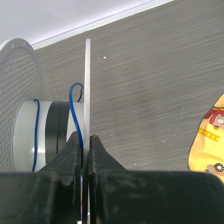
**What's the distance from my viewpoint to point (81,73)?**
around 58.8 cm

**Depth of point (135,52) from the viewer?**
around 56.9 cm

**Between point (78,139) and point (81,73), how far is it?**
around 48.4 cm

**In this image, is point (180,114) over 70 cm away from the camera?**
nope

